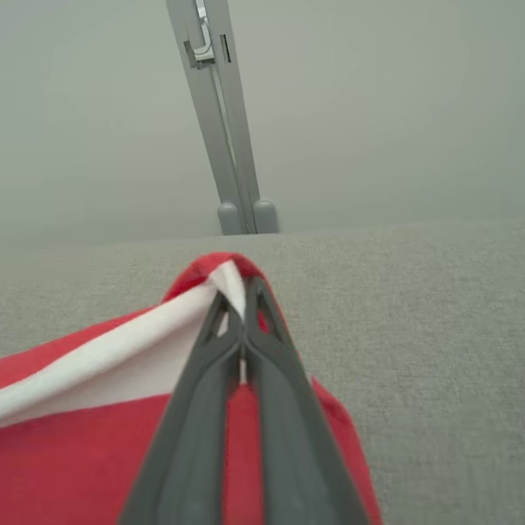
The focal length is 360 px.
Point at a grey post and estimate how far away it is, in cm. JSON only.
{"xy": [219, 132], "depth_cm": 57.5}
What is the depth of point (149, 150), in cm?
61.8
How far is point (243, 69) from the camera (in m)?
0.51
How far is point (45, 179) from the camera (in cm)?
70.0
